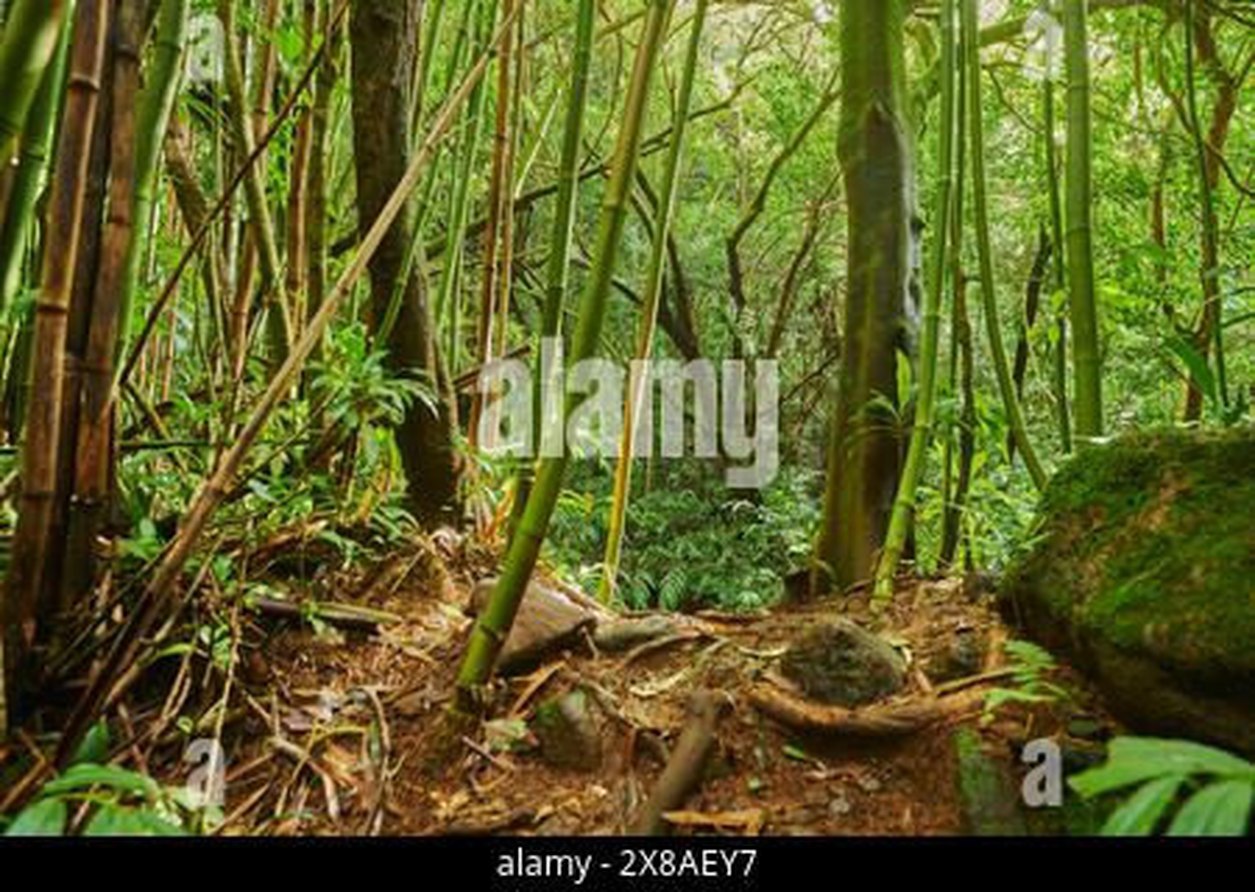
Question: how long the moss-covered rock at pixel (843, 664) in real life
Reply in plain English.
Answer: Around 0.32 m, longest side.

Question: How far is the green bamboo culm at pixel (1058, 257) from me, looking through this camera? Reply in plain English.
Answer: Roughly 3.97 m.

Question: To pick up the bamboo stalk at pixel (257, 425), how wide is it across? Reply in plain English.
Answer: It measures about 0.04 m.

